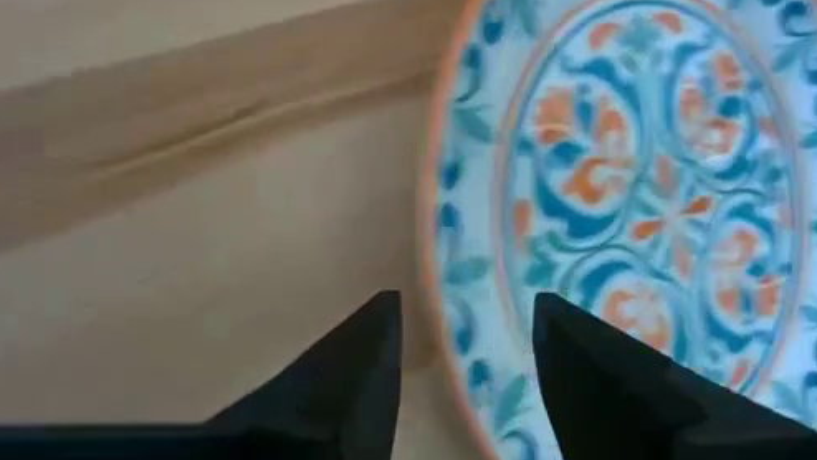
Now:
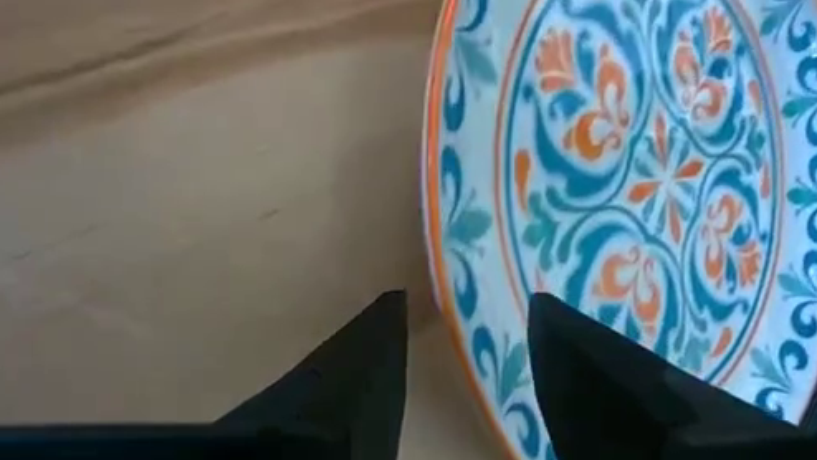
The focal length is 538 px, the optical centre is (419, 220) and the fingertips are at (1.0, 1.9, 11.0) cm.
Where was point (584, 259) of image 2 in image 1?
[586, 296]
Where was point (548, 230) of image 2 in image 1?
[548, 271]
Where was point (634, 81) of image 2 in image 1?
[636, 127]
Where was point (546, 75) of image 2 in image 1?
[544, 129]
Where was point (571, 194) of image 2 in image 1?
[572, 236]
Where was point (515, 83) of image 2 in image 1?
[512, 139]
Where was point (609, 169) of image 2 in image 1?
[611, 210]
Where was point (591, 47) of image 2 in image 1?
[590, 99]
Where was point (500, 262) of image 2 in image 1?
[498, 302]
